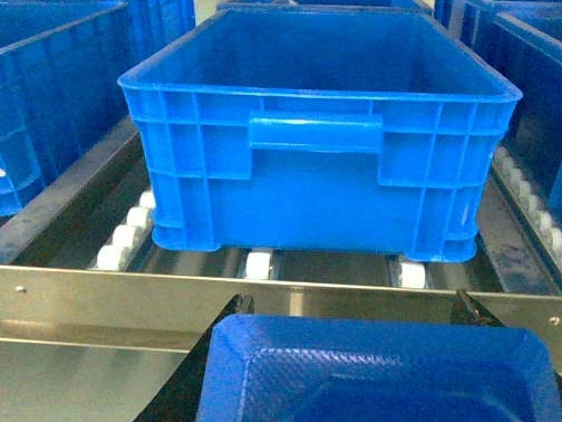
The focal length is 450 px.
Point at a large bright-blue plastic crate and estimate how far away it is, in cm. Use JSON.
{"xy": [329, 130], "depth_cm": 34.1}
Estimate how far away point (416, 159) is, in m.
0.365
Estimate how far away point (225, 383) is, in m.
0.062
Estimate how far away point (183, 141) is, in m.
0.367
